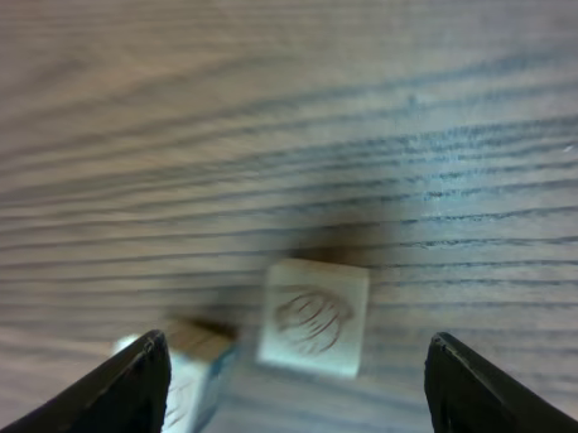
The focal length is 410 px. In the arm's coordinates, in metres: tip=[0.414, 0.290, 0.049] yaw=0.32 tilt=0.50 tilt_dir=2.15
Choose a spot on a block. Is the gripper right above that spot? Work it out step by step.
Block: pixel (317, 292)
Where the gripper would land: (317, 307)
Error right in the image ≈ 0.001 m
Error up in the image ≈ 0.005 m
Image right, in the arm's axes = (cos(yaw), sin(yaw)) = (cos(0.32), sin(0.32)) = (0.949, 0.315)
Image up, in the arm's axes = (-sin(yaw), cos(yaw)) = (-0.315, 0.949)
Move = error right × image right + error up × image up = 0.001 × (0.949, 0.315) + 0.005 × (-0.315, 0.949) = (-0.001, 0.005) m
Goal = tip + move = (0.414, 0.290) + (-0.001, 0.005) = (0.413, 0.295) m
Distance to move = √((-0.001)² + 0.005²) = 0.005 m
Lined up (within 0.02 m)? 0.005 < 0.02, so yes
